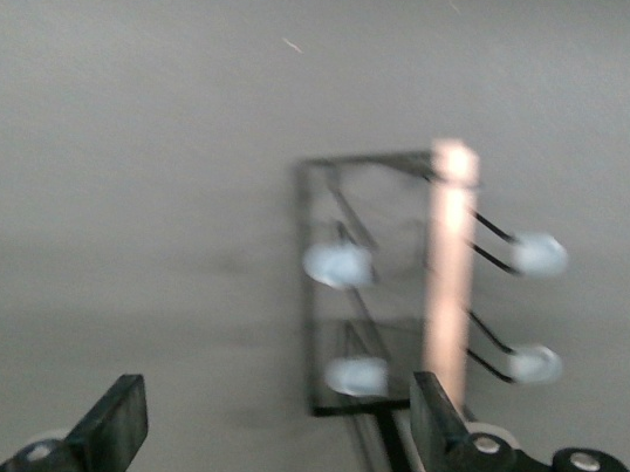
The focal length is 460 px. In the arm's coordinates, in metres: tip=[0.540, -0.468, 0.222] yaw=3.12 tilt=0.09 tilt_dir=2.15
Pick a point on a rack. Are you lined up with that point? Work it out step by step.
Rack: at (398, 296)
Spot straight below the gripper: (282, 260)
Offset right in the picture ≈ 0.101 m
Offset up in the picture ≈ -0.036 m
Picture right, in the arm's axes = (cos(yaw), sin(yaw)) = (cos(3.12), sin(3.12)) = (-1.000, 0.022)
Picture up, in the arm's axes = (-sin(yaw), cos(yaw)) = (-0.022, -1.000)
Move = offset right · picture right + offset up · picture up = 0.101 · (-1.000, 0.022) + (-0.036) · (-0.022, -1.000) = (-0.100, 0.038) m
New position = tip + move = (0.540, -0.468) + (-0.100, 0.038) = (0.440, -0.430) m
Length of the move = √((-0.100)² + 0.038²) = 0.107 m
Lined up (within 0.02 m)? 0.107 ≥ 0.02, so no
